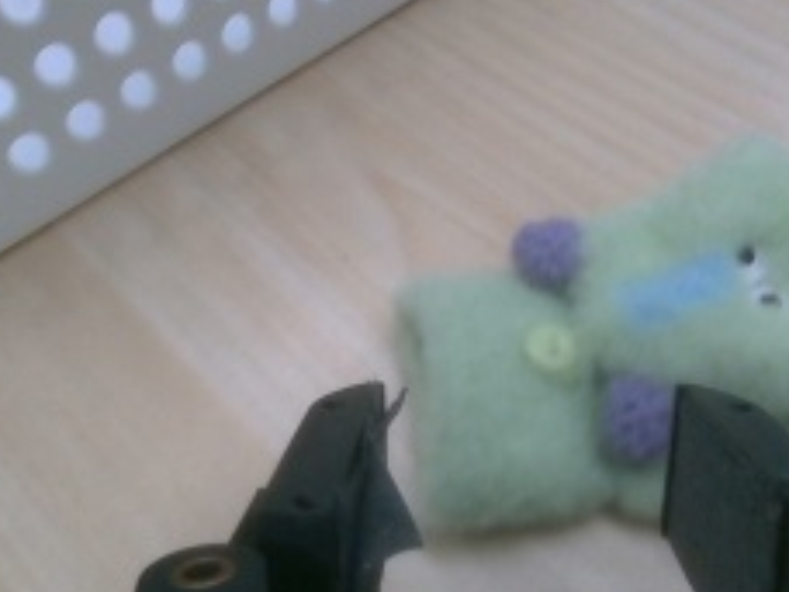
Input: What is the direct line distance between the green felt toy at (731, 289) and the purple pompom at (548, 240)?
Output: About 3.9 cm, straight-line.
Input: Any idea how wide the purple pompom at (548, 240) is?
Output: Looks like 1.4 cm.
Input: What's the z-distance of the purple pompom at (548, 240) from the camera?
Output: Its depth is about 16.3 cm.
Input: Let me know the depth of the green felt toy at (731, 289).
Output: Depth: 15.0 cm.
